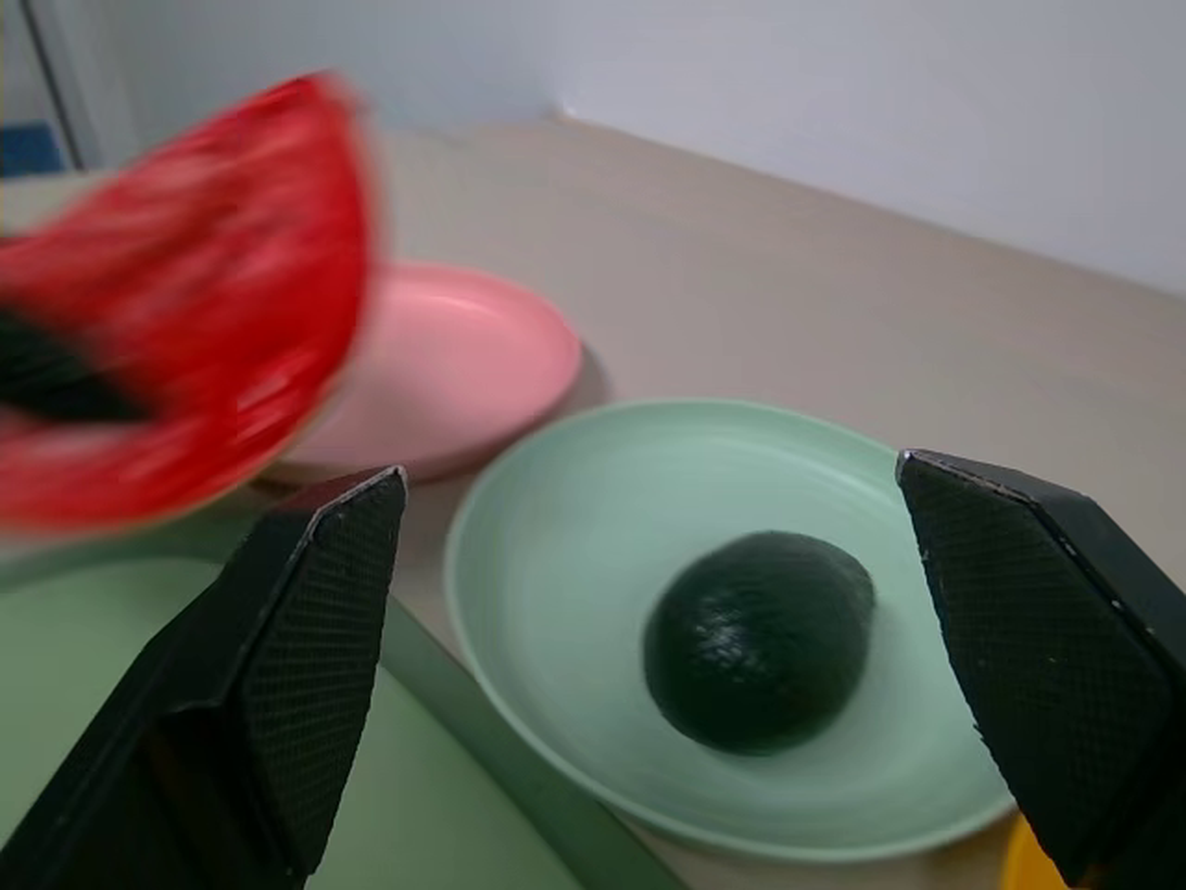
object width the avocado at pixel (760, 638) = 60 millimetres
